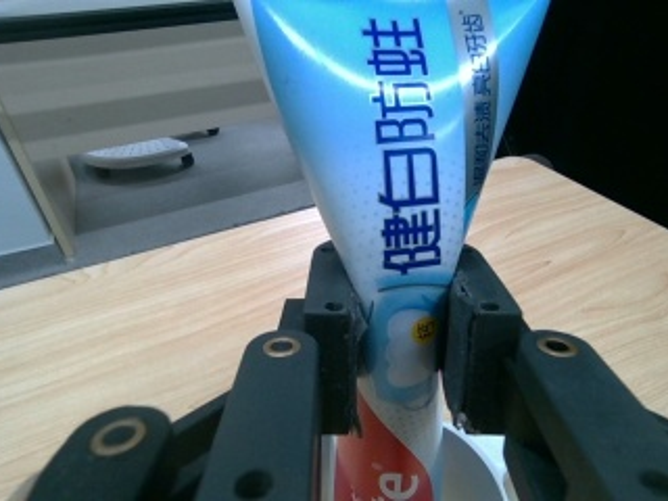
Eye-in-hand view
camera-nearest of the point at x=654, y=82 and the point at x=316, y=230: the point at x=316, y=230
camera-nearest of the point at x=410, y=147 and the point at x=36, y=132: the point at x=410, y=147
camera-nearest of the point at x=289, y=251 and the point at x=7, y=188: the point at x=289, y=251
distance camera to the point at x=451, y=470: 0.162 m
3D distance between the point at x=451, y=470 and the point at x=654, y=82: 1.186 m
